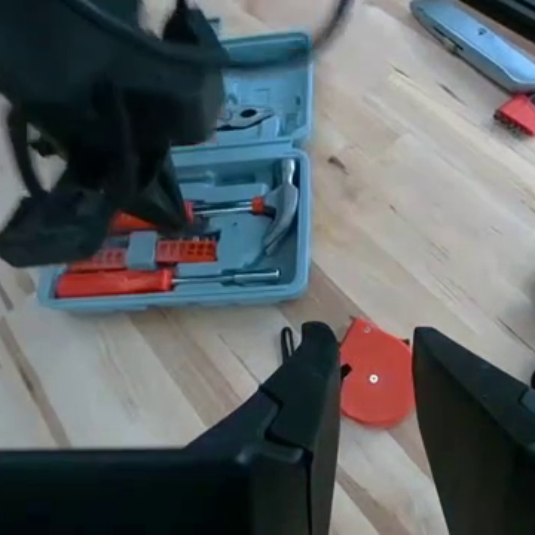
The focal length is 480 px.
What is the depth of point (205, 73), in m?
0.250
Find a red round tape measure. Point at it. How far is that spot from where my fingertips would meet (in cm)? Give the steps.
Where the fingertips would meet: pixel (381, 351), depth ≈ 10.9 cm
Red round tape measure: pixel (372, 390), depth ≈ 29.8 cm
Ahead = object depth − fingertip depth = 29.8 − 10.9 = 18.9 cm
Right of the fingertips ≈ 1.3 cm
Down from the fingertips ≈ 5.6 cm
Distance = √(ahead² + right² + down²) = √(18.9² + 1.3² + 5.6²) = 19.8 cm
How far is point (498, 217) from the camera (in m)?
0.357
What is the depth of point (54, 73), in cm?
17.9
